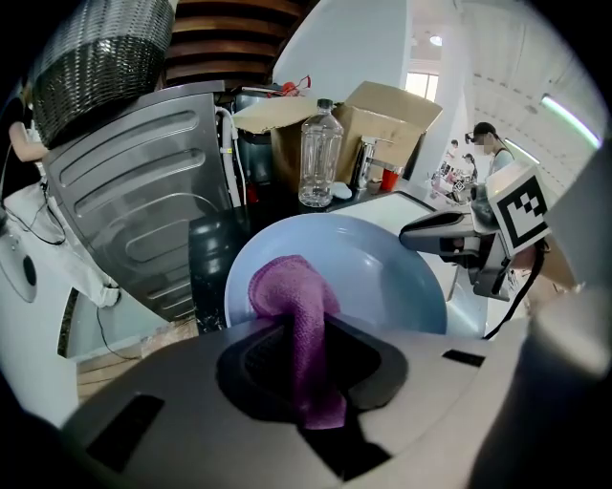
Depth reading at the spot at <417, 274>?
Options: 101 millimeters | 172 millimeters | 59 millimeters
172 millimeters
In this image, which is closer: the spot at <393, 200> or the spot at <366, 141>?
Options: the spot at <393, 200> | the spot at <366, 141>
the spot at <366, 141>
Looking at this photo, what's the depth of the spot at <410, 164>?
Options: 1307 millimeters | 817 millimeters | 2092 millimeters
1307 millimeters
The spot at <250, 139> is how far from the camera?
Options: 664 millimeters | 965 millimeters
965 millimeters
